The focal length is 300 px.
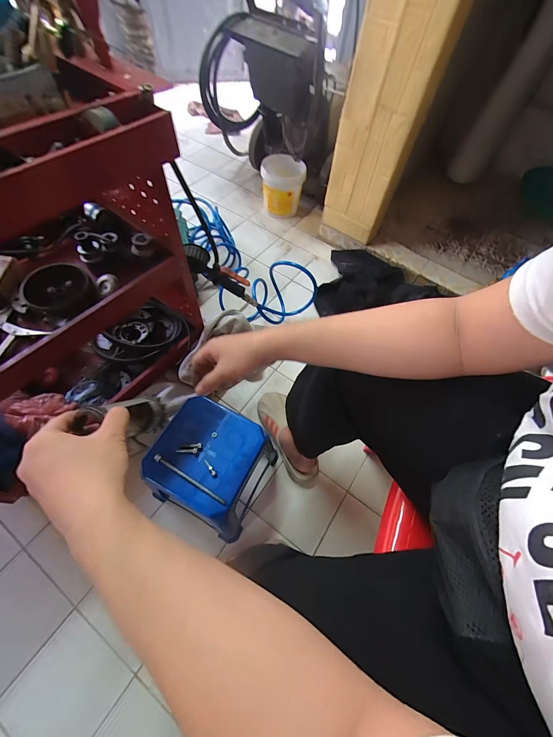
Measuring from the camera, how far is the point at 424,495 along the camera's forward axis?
16.87 inches

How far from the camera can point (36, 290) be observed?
2.279 feet

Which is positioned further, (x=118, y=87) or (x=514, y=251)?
(x=514, y=251)

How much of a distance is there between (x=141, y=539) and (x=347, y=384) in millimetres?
385

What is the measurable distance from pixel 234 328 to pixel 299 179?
2.784ft

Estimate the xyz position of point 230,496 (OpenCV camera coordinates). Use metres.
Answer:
(-0.093, 0.263, 0.607)

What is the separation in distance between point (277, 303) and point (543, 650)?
44.25 inches

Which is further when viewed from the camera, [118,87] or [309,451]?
[309,451]

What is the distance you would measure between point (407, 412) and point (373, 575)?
0.214 m

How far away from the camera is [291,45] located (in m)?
0.993

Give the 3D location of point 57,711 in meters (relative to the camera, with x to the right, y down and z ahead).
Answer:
(-0.471, 0.739, 0.637)

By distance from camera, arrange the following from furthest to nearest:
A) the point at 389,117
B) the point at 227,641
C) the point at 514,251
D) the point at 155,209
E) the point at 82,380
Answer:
the point at 514,251
the point at 389,117
the point at 82,380
the point at 155,209
the point at 227,641

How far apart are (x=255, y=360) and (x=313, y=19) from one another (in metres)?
1.236

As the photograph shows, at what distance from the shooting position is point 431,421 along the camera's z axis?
15.91 inches

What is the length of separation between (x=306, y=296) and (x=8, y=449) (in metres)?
1.069

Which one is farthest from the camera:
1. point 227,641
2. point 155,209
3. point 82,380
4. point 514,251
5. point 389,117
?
point 514,251

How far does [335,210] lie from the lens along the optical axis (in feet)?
4.331

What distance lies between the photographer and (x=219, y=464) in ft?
2.077

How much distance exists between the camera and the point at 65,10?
0.488 metres

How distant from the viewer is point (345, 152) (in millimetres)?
1132

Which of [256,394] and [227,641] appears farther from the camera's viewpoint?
[256,394]

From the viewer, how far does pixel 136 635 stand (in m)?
0.200

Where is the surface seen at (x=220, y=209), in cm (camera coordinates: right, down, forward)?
(-28.5, -80.8, 150.7)
